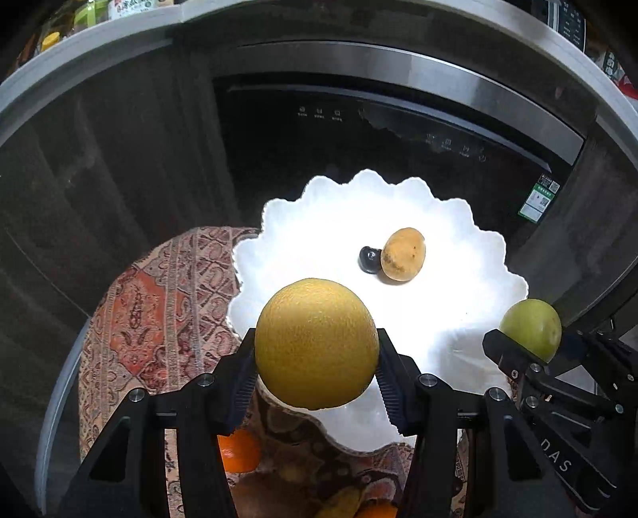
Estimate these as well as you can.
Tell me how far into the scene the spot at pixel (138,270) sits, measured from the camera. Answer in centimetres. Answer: 27.2 centimetres
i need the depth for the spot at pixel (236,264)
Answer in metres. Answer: 0.200 metres
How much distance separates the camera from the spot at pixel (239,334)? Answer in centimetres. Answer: 16.4 centimetres
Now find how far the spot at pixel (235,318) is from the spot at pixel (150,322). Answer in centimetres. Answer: 14.7 centimetres
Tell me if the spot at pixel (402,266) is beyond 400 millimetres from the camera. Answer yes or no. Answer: No
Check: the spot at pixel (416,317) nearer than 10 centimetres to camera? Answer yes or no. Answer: No
